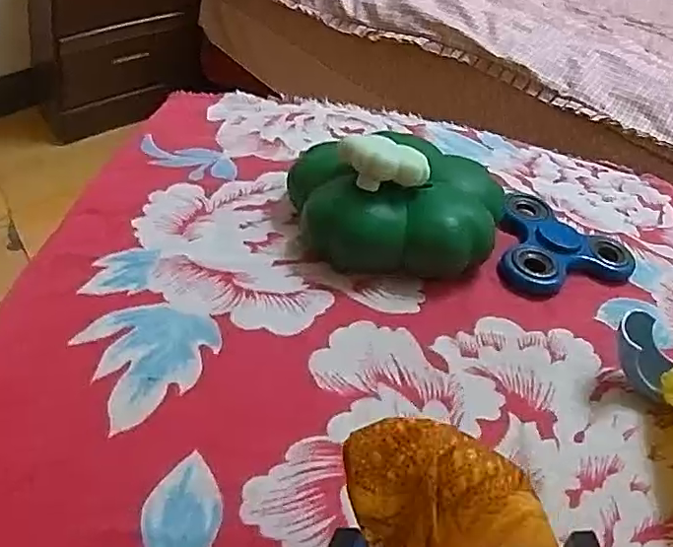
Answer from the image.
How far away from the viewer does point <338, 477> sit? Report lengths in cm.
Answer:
Roughly 16.8 centimeters.
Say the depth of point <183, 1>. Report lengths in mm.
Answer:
Its depth is about 1412 millimeters.
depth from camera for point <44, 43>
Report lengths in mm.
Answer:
Close to 1348 millimeters.
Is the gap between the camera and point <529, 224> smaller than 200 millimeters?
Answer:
nope
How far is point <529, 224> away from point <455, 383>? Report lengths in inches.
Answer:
Estimated: 4.2 inches.
